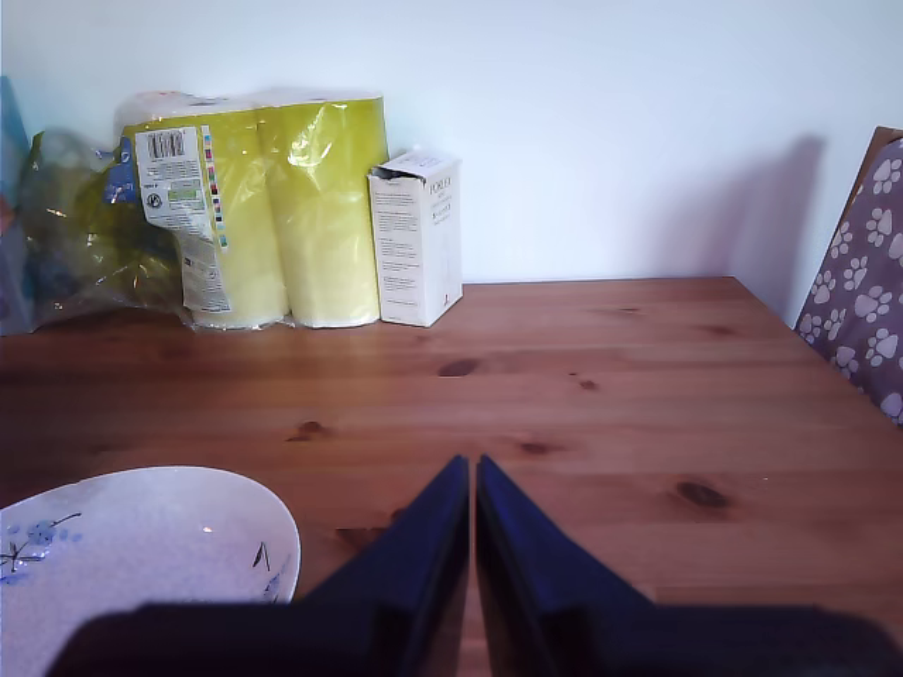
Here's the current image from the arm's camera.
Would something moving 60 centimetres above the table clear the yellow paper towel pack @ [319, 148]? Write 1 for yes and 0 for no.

1

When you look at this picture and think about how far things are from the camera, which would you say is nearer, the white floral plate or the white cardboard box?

the white floral plate

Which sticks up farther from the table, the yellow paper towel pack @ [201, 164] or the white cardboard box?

the yellow paper towel pack

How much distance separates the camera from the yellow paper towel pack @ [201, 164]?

55.0 centimetres

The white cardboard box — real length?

17.0 centimetres

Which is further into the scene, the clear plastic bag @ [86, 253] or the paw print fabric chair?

the clear plastic bag

